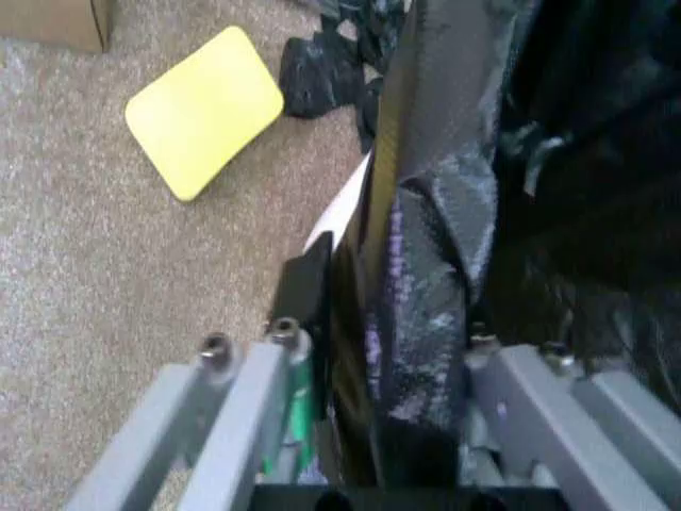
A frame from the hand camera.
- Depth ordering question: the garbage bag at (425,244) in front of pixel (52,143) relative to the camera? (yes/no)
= yes
